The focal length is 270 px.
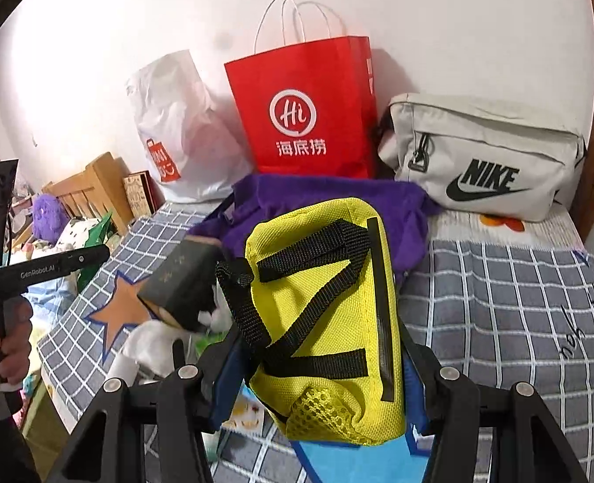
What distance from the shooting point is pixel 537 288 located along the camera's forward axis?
0.24m

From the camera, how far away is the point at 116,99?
68.1 centimetres

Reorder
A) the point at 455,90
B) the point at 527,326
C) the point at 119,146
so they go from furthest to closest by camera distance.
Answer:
1. the point at 119,146
2. the point at 455,90
3. the point at 527,326

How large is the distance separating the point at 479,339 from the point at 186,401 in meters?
0.28

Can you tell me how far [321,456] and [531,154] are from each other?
47.2cm

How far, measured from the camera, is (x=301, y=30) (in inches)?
16.08

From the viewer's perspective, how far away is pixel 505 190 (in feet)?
1.03

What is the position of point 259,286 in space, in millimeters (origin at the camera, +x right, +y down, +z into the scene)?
(-17, 20, 118)

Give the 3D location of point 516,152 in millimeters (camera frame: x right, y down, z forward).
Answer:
(320, -138, 286)

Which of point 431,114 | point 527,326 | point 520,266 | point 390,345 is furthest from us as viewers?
point 431,114

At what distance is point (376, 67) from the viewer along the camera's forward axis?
16.27 inches

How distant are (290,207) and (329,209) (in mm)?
358

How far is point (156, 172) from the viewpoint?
1.804ft

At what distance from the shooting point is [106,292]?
0.42m

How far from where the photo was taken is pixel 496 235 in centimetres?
32.6

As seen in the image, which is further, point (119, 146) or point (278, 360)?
point (119, 146)

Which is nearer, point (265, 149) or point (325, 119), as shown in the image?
point (325, 119)

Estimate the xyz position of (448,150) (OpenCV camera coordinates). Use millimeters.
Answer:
(220, -137, 339)

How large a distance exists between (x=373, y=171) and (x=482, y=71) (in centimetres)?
29.6

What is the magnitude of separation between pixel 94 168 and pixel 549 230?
1303 millimetres

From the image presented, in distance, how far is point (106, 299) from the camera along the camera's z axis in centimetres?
40.8

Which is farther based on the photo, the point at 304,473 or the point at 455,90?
the point at 455,90

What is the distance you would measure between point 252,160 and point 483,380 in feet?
1.82
